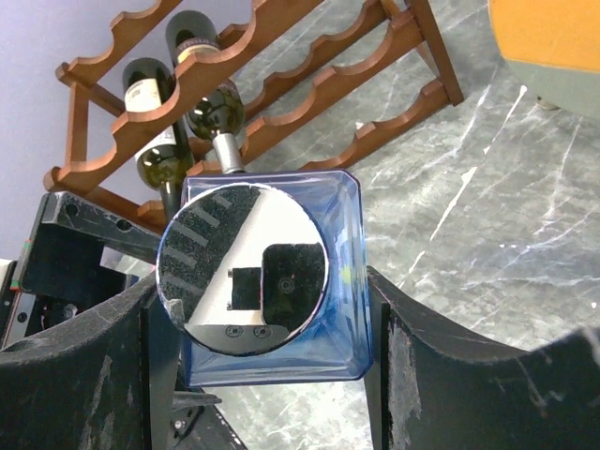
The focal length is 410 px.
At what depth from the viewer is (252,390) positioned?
52.4cm

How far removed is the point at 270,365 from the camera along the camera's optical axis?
113 mm

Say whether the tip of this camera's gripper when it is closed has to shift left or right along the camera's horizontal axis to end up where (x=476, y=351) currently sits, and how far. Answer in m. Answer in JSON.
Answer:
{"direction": "right", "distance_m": 0.039}

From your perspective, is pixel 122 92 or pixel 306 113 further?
pixel 122 92

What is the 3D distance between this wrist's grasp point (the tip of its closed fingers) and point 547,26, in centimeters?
32.7

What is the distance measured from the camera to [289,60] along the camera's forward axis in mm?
714

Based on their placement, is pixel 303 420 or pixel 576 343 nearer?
pixel 576 343

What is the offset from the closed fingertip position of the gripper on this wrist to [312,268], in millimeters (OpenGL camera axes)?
(12, 7, 46)

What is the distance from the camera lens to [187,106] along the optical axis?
41.3cm

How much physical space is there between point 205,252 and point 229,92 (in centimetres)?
44.2

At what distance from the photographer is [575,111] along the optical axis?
0.404 metres

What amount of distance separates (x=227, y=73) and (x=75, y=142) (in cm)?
24.0

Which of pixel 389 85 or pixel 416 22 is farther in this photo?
pixel 389 85

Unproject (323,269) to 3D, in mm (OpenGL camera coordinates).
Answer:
(6, -11, -103)

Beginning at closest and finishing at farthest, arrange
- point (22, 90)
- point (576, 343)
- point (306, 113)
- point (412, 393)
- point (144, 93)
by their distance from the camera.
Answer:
point (576, 343), point (412, 393), point (306, 113), point (144, 93), point (22, 90)

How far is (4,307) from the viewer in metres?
0.224

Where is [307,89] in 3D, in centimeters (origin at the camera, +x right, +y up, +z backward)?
(1.2, 22.1, -66.2)

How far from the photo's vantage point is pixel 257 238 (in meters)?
0.105

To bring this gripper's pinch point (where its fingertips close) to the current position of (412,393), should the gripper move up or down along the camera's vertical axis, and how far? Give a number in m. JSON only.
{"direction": "down", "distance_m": 0.017}

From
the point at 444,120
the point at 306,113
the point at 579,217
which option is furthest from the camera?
the point at 444,120

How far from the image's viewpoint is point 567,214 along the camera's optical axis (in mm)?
404

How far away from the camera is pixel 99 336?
0.080m

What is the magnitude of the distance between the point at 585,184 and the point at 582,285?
10.2cm

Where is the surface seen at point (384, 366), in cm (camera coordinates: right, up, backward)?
(2.3, -3.8, -11.0)

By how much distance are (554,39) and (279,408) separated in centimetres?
47.0

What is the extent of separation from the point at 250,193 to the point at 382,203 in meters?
0.428

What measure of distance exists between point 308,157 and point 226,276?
522mm
